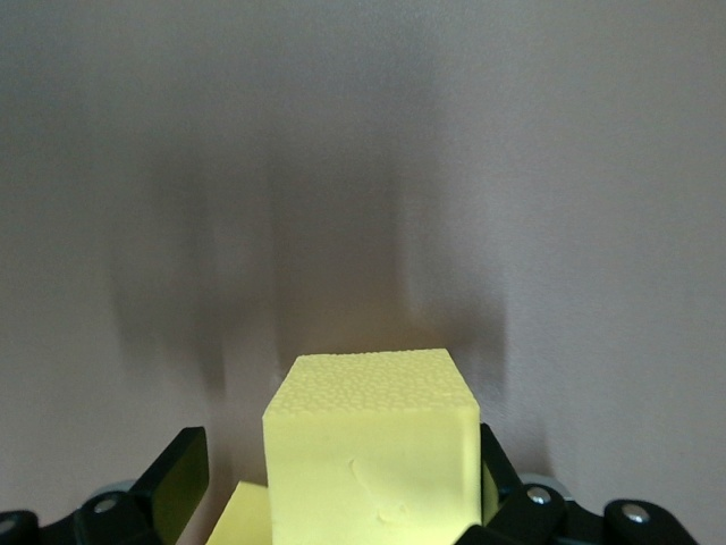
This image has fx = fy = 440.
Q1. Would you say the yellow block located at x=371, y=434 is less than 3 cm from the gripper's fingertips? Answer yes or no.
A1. no

